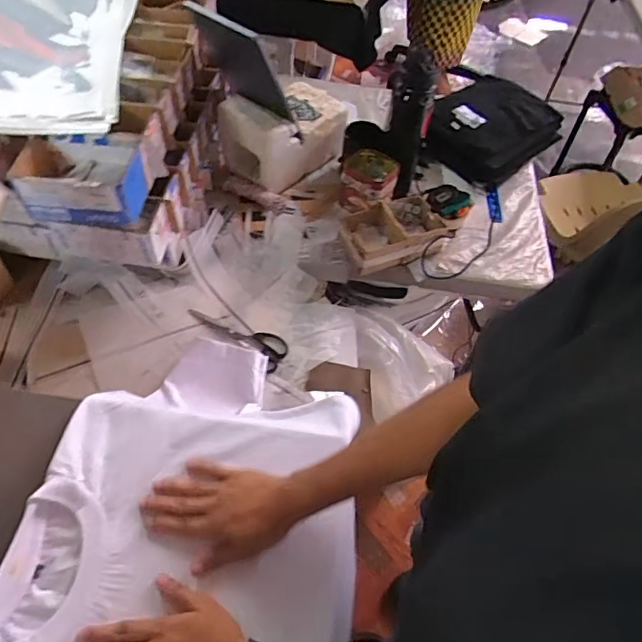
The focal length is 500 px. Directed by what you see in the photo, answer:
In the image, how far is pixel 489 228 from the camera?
100.4cm

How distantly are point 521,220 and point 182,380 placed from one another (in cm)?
73.5

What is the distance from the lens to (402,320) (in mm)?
1556

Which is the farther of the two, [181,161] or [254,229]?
[254,229]

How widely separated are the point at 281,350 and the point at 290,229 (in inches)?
9.59

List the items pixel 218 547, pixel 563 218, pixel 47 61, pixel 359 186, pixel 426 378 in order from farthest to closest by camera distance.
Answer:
pixel 563 218, pixel 426 378, pixel 359 186, pixel 47 61, pixel 218 547

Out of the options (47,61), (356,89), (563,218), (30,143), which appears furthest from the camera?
(563,218)

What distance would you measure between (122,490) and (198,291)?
1.268ft

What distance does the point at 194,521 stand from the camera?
55.2cm

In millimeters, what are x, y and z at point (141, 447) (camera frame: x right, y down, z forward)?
(-216, 153, 604)

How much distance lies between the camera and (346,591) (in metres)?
0.490

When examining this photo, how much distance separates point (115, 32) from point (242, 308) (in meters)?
0.520

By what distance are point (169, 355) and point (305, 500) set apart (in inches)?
15.08

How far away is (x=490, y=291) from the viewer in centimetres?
94.2

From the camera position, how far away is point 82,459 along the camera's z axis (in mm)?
582

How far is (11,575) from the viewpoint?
51.8cm

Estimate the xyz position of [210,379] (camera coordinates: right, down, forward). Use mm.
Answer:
(-173, 91, 783)

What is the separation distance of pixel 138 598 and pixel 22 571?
0.125 m

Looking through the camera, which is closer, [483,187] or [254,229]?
[254,229]

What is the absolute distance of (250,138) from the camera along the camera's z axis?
92.4 cm

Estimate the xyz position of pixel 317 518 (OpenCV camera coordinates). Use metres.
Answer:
(-0.004, 0.207, 0.527)

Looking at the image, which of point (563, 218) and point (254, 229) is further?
point (563, 218)

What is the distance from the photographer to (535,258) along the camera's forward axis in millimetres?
970
